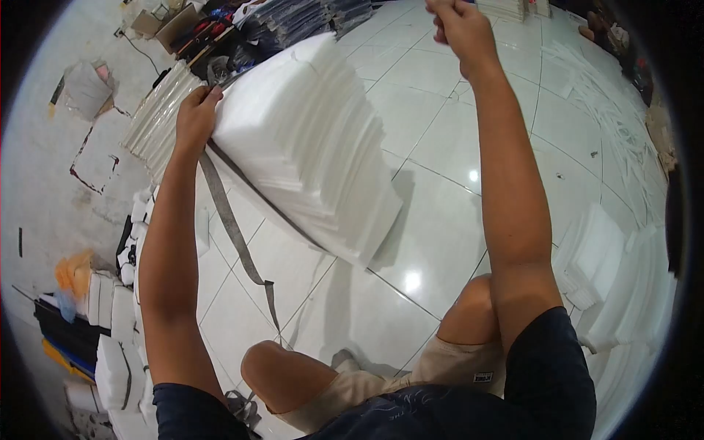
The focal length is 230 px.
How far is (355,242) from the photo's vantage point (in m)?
0.525

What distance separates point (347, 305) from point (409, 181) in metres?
0.466

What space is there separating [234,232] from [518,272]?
51.0 cm

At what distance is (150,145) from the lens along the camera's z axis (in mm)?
1031

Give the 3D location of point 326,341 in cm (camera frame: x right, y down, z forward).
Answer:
(-4.1, 39.6, 67.3)

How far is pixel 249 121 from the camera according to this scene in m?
0.233

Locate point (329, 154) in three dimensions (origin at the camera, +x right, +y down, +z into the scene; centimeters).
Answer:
(-1.5, -10.6, 34.3)

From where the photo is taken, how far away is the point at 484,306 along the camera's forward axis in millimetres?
232

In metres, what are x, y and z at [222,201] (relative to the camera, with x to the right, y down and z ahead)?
(-0.235, -0.041, 0.411)

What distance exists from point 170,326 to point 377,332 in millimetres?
570

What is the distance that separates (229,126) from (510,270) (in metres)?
0.389

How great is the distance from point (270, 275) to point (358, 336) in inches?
16.33

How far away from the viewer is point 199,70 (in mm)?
1377

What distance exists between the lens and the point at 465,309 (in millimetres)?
260

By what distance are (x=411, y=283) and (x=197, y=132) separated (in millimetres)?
662

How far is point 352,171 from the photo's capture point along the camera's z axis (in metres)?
0.403

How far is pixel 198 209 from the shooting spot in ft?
3.836

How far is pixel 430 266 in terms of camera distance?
0.650 metres
